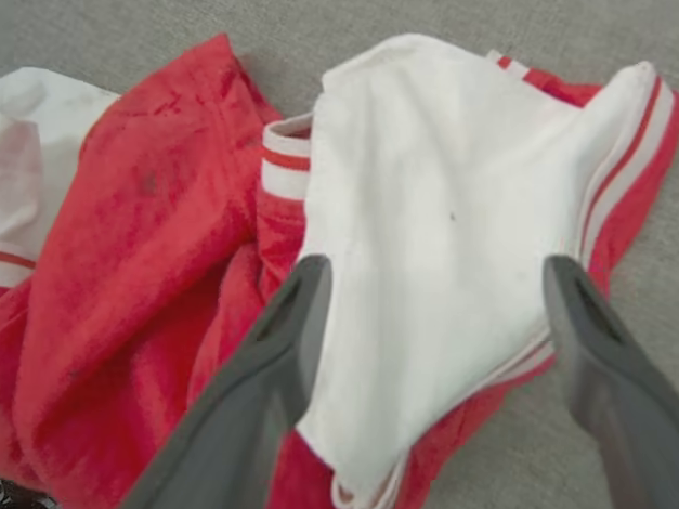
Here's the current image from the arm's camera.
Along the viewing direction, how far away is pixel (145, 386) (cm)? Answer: It's 16.5 cm away.
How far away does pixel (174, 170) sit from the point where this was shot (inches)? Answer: Maybe 7.1 in.
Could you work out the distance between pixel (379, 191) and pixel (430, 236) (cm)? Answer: Around 1.8 cm, point to point.
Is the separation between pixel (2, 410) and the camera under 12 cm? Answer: No.
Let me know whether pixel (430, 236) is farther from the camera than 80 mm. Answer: Yes.
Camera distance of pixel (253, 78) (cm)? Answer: I'd say 21.8 cm.
